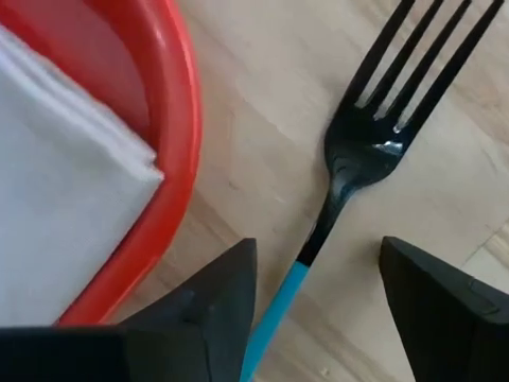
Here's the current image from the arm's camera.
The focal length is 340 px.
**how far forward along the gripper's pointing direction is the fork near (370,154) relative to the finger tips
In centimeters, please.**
0.8 centimeters from the fingertips.

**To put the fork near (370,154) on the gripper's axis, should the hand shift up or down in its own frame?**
Go up.

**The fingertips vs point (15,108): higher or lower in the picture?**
In the picture, the fingertips appear lower than point (15,108).

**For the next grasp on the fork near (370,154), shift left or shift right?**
Should be right.

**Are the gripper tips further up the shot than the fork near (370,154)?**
No.

